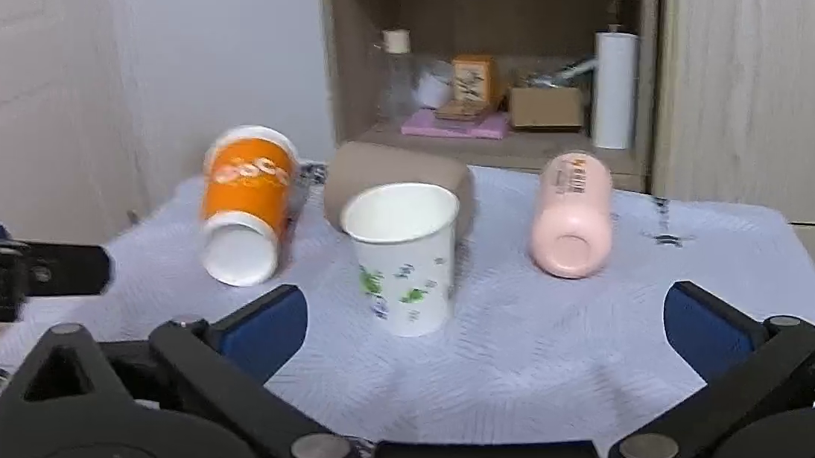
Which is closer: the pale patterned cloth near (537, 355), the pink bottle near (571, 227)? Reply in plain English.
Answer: Should be the pale patterned cloth.
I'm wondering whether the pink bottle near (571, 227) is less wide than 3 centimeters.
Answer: nope
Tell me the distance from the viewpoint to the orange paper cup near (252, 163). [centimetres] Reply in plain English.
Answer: 42.6 centimeters.
